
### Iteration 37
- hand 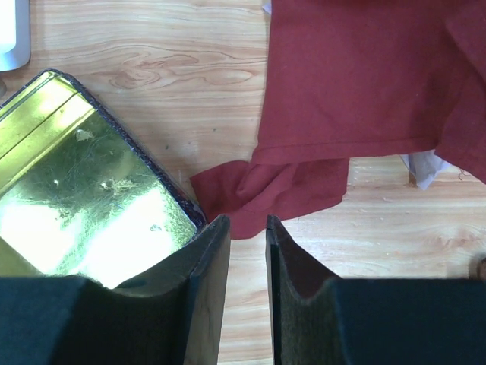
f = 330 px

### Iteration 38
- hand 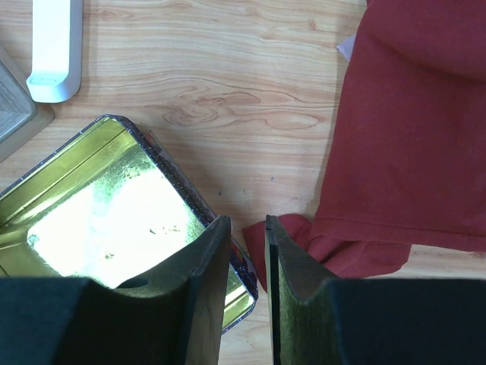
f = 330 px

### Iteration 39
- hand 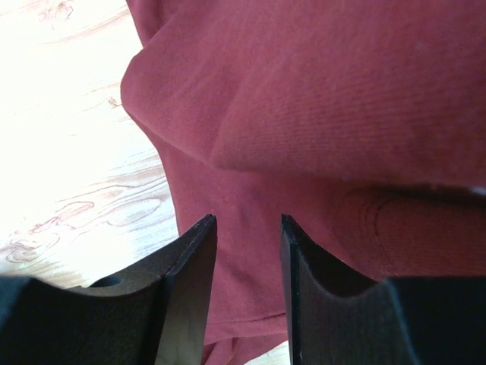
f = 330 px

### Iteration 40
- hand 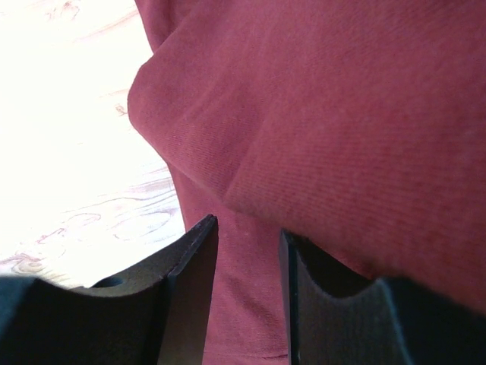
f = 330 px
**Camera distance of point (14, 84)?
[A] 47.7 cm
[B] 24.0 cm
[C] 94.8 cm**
[B]

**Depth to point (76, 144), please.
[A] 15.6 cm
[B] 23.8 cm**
[B]

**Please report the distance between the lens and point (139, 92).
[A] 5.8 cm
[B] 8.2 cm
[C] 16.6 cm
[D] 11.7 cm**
[C]

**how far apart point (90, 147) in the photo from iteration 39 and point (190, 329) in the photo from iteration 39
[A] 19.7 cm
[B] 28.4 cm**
[A]

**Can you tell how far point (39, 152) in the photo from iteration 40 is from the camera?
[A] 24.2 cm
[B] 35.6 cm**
[A]

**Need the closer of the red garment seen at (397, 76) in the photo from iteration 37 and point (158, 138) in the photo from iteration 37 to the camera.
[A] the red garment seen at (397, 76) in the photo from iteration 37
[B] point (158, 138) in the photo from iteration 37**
[A]

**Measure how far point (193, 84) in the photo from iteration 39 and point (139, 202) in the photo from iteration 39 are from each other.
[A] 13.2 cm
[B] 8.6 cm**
[A]

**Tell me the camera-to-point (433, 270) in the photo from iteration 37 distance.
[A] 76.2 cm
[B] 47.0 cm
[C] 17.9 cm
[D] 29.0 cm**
[D]

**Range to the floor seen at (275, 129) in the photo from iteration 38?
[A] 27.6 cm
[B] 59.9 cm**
[A]

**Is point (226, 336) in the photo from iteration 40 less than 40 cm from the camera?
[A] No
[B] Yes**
[B]

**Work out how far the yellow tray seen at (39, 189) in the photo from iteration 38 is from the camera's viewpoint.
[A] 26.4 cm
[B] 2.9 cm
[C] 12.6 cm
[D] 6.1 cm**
[A]

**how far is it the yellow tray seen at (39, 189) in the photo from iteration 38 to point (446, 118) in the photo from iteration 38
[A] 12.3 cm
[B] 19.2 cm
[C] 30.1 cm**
[C]

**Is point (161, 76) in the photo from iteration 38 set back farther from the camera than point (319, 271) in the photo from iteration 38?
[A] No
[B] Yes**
[B]

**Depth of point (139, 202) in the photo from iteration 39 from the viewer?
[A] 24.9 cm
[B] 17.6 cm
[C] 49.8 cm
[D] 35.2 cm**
[A]

